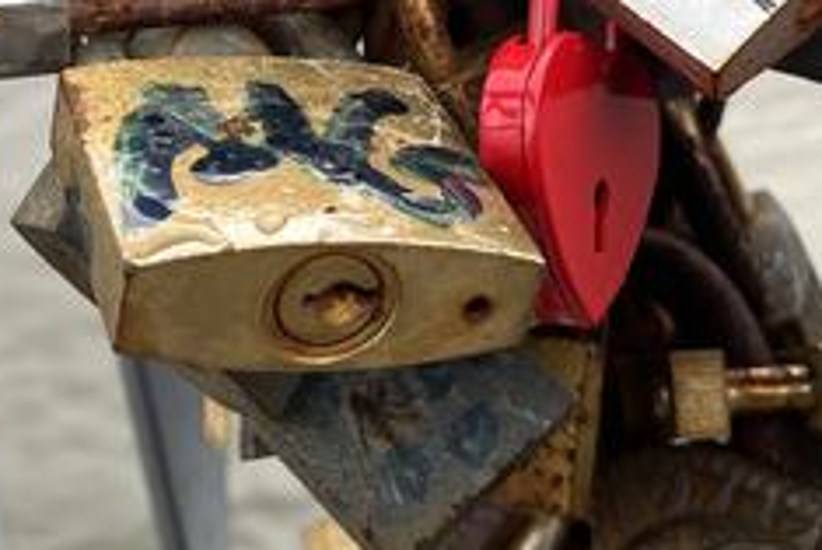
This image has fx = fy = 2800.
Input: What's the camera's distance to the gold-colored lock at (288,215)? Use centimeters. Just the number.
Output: 35.4
